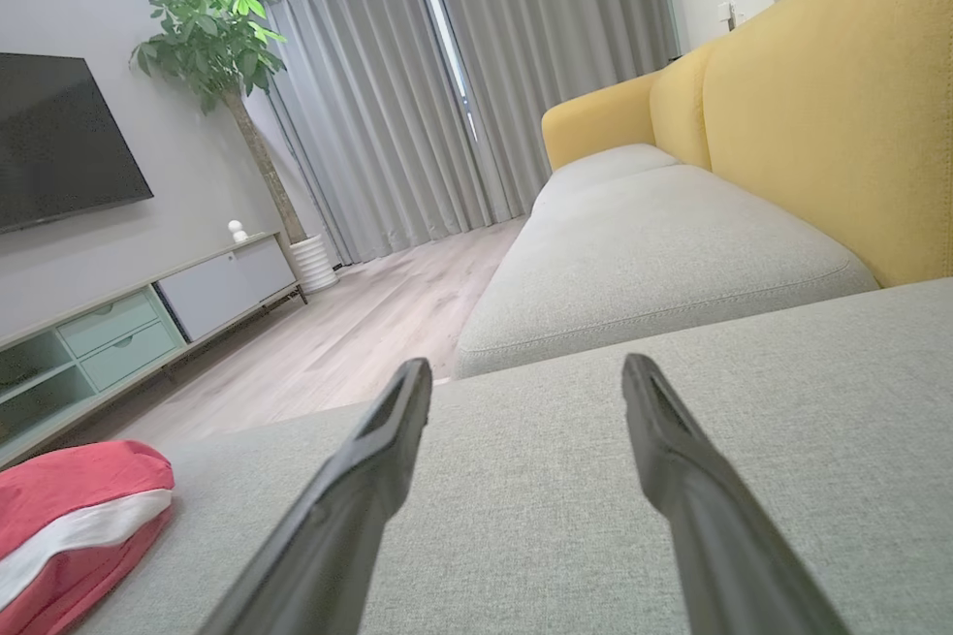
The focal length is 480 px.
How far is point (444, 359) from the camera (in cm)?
156.7
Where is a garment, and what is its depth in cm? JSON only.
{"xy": [26, 527], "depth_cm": 31.5}
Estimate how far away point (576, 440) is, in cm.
32.0
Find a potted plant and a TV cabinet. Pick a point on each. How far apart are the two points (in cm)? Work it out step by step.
Potted plant: pixel (219, 43), depth ≈ 272.2 cm
TV cabinet: pixel (94, 333), depth ≈ 184.9 cm
Difference in the image plane ≈ 170.1 cm
Depth difference = 272.2 - 184.9 = 87.3 cm
Straight-line distance = sqrt(difference in the image plane^2 + depth difference^2) = sqrt(170.1^2 + 87.3^2) = 191.2 cm
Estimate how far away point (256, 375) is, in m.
2.027
